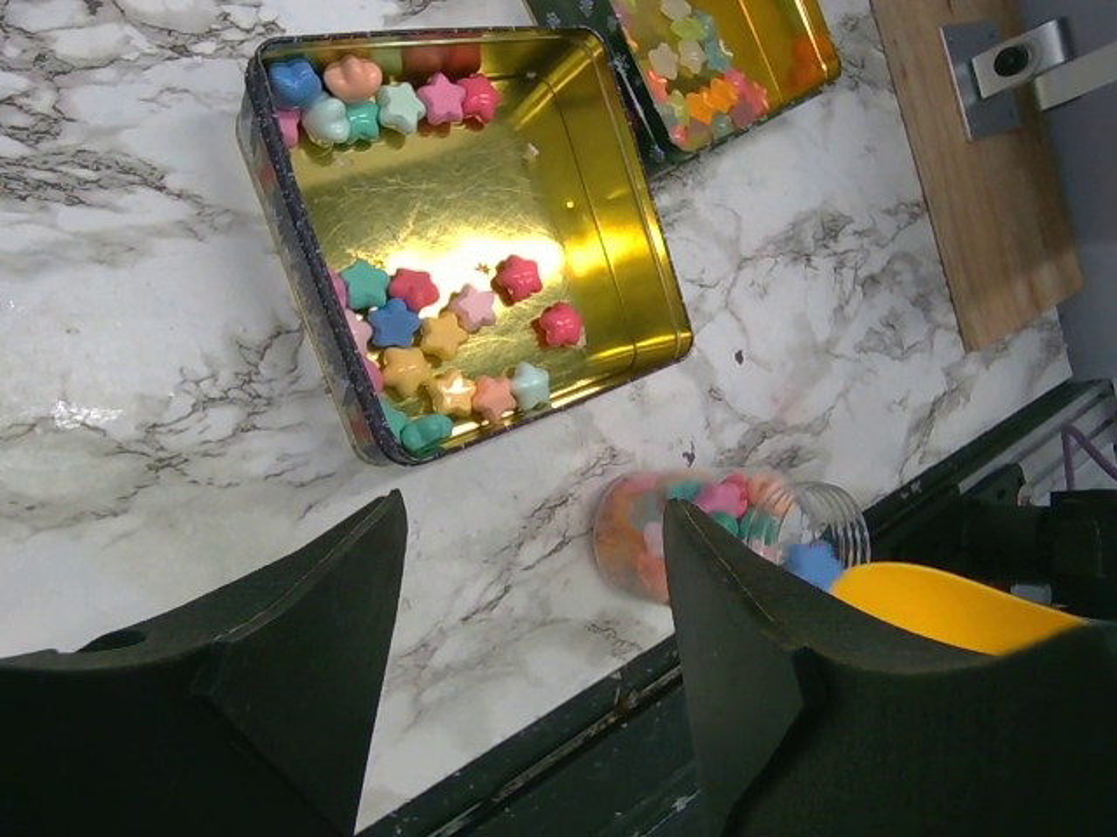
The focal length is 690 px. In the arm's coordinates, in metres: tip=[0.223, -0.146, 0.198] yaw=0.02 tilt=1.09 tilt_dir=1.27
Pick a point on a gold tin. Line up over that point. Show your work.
Gold tin: pixel (545, 183)
Spot straight below the gripper: (336, 513)
Offset right in the image: about 0.100 m
Offset up in the image: about 0.176 m
Image right, in the arm's axes = (cos(yaw), sin(yaw)) = (cos(0.02), sin(0.02)) = (1.000, 0.020)
Image up, in the arm's axes = (-sin(yaw), cos(yaw)) = (-0.020, 1.000)
Move = offset right * image right + offset up * image up = 0.100 * (1.000, 0.020) + 0.176 * (-0.020, 1.000) = (0.096, 0.178) m
Target = tip + move = (0.223, -0.146) + (0.096, 0.178) = (0.319, 0.032) m
Distance to move = sqrt(0.096^2 + 0.178^2) = 0.202 m
Lined up already (within 0.02 m)? 0.202 >= 0.02, so no
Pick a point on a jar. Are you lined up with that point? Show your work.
Jar: pixel (777, 513)
Spot straight below the gripper: (336, 513)
Offset right in the image: about 0.164 m
Offset up in the image: about 0.000 m
Image right, in the arm's axes = (cos(yaw), sin(yaw)) = (cos(0.02), sin(0.02)) = (1.000, 0.020)
Image up, in the arm's axes = (-sin(yaw), cos(yaw)) = (-0.020, 1.000)
Move = offset right * image right + offset up * image up = 0.164 * (1.000, 0.020) + 0.000 * (-0.020, 1.000) = (0.164, 0.003) m
Target = tip + move = (0.223, -0.146) + (0.164, 0.003) = (0.387, -0.143) m
Distance to move = sqrt(0.164^2 + 0.003^2) = 0.164 m
Lined up (within 0.02 m)? 0.164 >= 0.02, so no
